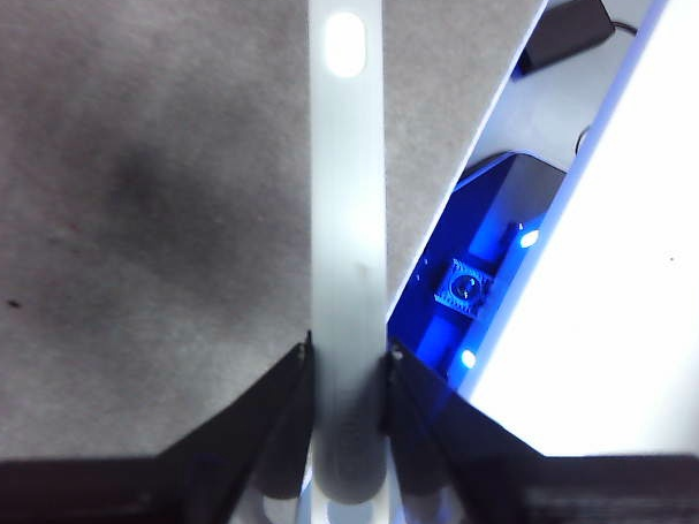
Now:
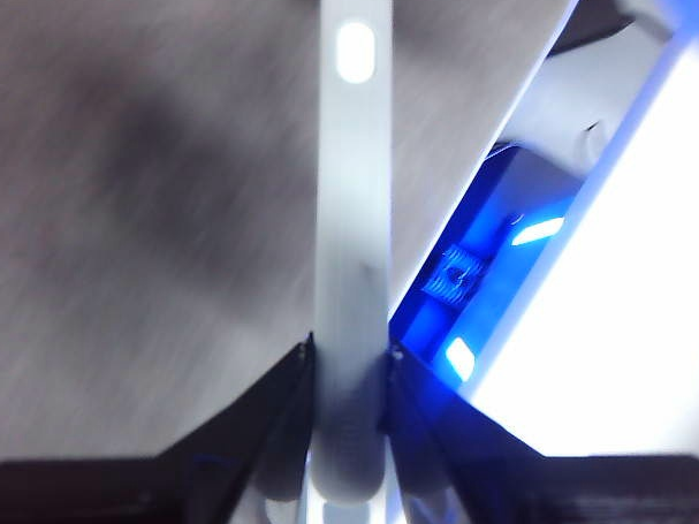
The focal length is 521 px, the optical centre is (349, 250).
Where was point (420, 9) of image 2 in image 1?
[411, 4]
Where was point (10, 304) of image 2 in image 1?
[40, 300]
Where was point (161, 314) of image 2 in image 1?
[183, 302]
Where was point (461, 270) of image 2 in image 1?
[468, 279]
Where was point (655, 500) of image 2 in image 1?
on the gripper
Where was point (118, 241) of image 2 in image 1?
[139, 234]
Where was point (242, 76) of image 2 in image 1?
[248, 75]
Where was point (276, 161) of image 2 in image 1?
[285, 151]
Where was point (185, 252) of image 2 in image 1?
[203, 242]
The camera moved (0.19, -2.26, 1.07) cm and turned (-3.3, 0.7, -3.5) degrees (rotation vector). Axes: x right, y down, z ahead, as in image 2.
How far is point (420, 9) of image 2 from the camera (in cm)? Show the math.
Same point in image 1: (411, 4)
Lens distortion: small
Without the rotation = (411, 4) rotated by (3.3, -0.7, 3.5) degrees = (423, -29)
Disparity in y = -29 - 9 = -38 px
Pixels from centre = -29 - 250 = -279 px
Depth = (focal length * move down - pixels from centre * move ahead) / disparity = (521 * (-2.26) - (-279) * 1.07) / (-38) = (-1177.46 - (-298.53)) / (-38) = -878.93 / (-38) = 23.1 cm
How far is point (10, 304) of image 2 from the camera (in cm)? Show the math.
Same point in image 1: (40, 300)
Lens distortion: small
Without the rotation = (40, 300) rotated by (3.3, -0.7, 3.5) degrees = (31, 251)
Disparity in y = 251 - 304 = -53 px
Pixels from centre = 251 - 250 = 1 px
Depth = (focal length * move down - pixels from centre * move ahead) / disparity = (521 * (-2.26) - 1 * 1.07) / (-53) = (-1177.46 - 1.07) / (-53) = -1178.53 / (-53) = 22.2 cm
